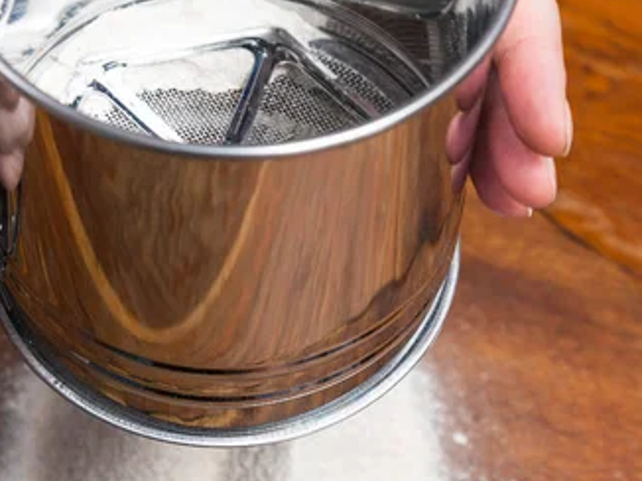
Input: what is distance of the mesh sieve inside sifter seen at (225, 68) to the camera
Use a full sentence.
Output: The camera sees the mesh sieve inside sifter seen at (225, 68) at a depth of 44.9 centimeters.
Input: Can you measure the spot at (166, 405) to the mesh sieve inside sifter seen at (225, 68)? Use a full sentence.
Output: The direct distance between the spot at (166, 405) and the mesh sieve inside sifter seen at (225, 68) works out to 8.8 centimeters.
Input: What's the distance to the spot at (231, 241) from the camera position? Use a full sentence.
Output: The camera sees the spot at (231, 241) at a depth of 35.5 centimeters.
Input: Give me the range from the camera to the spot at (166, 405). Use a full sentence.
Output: The camera is separated from the spot at (166, 405) by 39.3 centimeters.
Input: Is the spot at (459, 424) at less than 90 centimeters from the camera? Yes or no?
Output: yes
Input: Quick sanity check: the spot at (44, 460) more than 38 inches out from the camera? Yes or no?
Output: no
